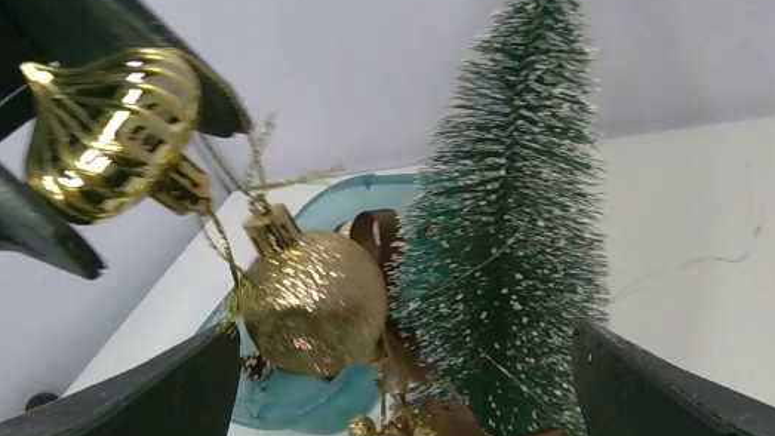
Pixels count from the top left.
### To avoid crossing, the arm entering from the image's right edge should take which object, the tree at 501,269 or the gold ball at 360,424?
The tree

### Suppose a tracker confused the two and placed the gold ball at 360,424 at the tree at 501,269's location. In the image, is its error toward the left or right?
Right

